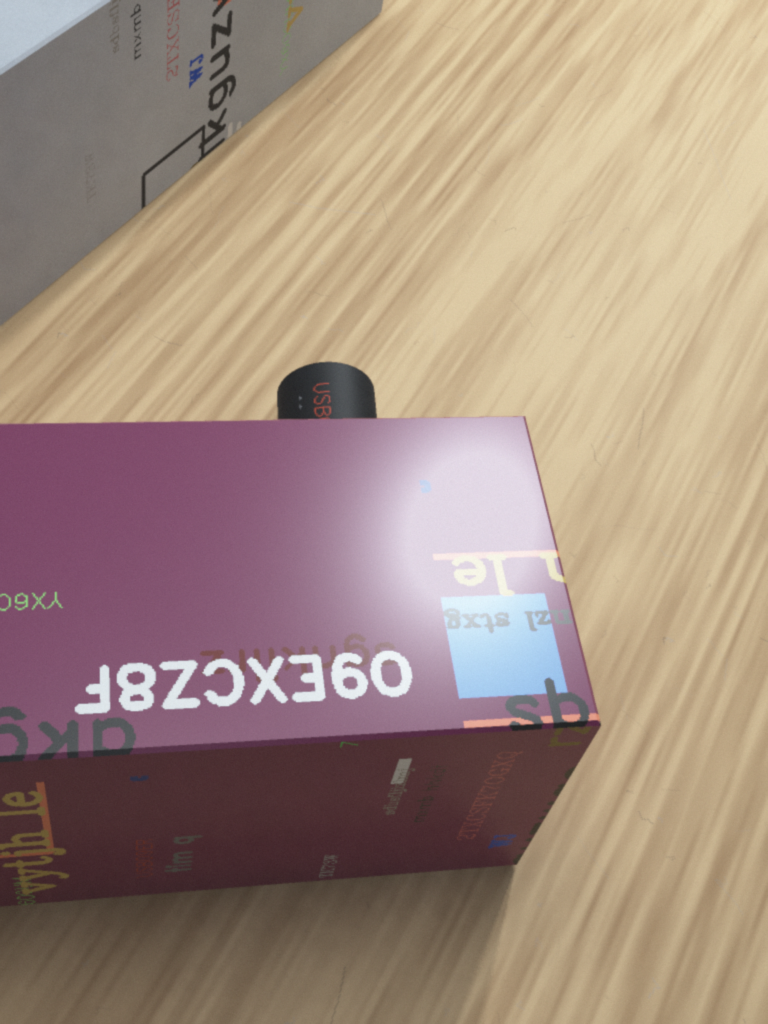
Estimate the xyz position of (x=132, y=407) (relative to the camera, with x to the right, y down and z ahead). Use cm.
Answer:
(-6.8, -2.8, 36.2)

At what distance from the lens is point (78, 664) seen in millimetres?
237

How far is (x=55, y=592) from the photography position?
245 millimetres

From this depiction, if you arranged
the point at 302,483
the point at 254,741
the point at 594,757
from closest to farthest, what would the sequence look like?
the point at 254,741
the point at 302,483
the point at 594,757

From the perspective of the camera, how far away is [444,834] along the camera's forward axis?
0.920ft

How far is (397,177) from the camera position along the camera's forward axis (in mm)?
431

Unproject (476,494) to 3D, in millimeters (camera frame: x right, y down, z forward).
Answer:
(19, -4, 271)

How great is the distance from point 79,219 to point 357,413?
4.10 inches

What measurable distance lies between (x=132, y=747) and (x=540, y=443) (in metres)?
0.180

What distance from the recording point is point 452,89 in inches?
18.17

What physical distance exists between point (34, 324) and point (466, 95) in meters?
0.177

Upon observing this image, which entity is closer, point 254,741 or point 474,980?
point 254,741

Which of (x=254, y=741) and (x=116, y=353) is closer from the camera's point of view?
(x=254, y=741)

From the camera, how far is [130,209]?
0.399 m

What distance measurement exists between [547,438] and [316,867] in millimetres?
145

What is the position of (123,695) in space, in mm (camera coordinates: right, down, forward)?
(-45, 32, 235)

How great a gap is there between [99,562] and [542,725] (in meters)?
0.087

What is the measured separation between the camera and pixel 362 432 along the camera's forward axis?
0.276 metres

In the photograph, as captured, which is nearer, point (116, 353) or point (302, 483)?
point (302, 483)

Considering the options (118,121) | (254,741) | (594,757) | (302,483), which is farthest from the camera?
(118,121)

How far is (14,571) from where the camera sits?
0.807ft

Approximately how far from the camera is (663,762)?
323 mm

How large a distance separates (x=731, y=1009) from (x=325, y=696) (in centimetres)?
12.4
